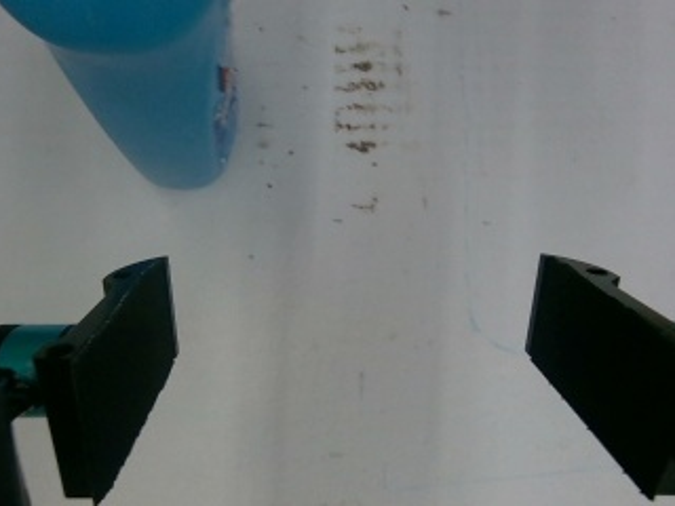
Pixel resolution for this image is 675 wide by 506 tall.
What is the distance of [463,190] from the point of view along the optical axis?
1.043 ft

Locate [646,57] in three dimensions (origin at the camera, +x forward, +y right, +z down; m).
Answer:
(0.369, 0.237, -0.150)

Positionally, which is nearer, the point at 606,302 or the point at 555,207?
the point at 606,302

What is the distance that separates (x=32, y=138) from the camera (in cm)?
23.1

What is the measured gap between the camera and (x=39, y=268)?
0.763ft

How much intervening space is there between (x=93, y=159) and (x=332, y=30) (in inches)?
6.39

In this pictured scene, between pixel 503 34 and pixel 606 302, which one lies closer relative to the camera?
pixel 606 302

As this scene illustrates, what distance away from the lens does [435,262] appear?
312 mm

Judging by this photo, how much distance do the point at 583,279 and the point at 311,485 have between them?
246mm

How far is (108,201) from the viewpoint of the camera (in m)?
0.243

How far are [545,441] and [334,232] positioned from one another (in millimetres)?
222

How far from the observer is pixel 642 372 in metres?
0.079

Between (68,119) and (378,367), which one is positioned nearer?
(68,119)

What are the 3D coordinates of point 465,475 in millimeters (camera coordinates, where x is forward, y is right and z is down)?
(322, 87, 154)

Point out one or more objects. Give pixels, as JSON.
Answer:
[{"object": "bottle", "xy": [140, 85]}]

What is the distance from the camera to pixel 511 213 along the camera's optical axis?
33.2cm

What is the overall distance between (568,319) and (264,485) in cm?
23.7

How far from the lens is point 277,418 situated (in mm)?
277
